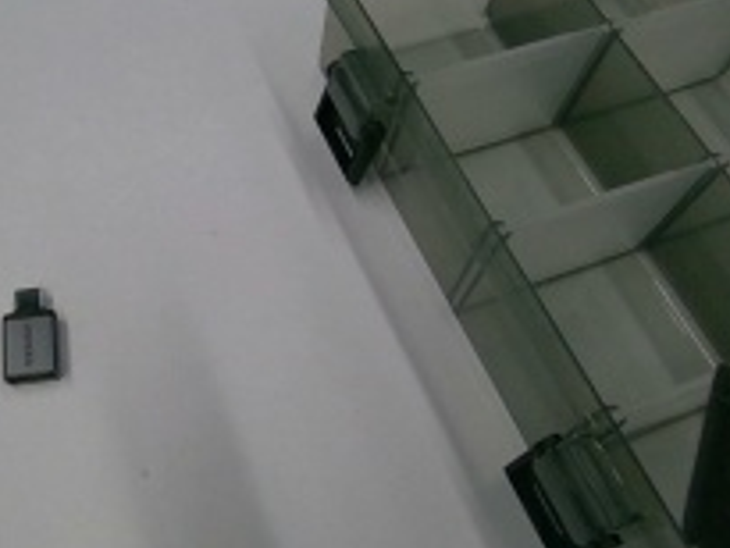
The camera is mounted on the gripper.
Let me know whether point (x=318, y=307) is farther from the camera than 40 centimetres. no
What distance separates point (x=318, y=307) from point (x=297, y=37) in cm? About 10.3 centimetres.
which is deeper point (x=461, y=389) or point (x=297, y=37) Point (x=297, y=37) is the farther one.
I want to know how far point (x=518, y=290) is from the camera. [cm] 18.7 centimetres from the camera.
